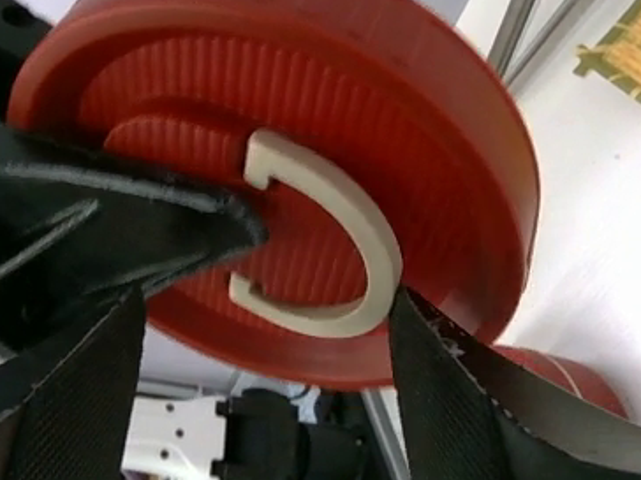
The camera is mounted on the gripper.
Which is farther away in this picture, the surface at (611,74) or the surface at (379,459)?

the surface at (379,459)

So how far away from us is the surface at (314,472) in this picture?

around 60.4 cm

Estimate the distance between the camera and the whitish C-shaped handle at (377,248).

around 13.5 cm

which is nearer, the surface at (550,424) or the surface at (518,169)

the surface at (550,424)

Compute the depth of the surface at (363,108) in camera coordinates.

around 12.0 cm

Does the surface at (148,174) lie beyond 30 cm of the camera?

no

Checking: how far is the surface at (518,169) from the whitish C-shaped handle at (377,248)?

around 3.0 cm

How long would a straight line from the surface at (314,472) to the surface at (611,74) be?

around 39.4 cm

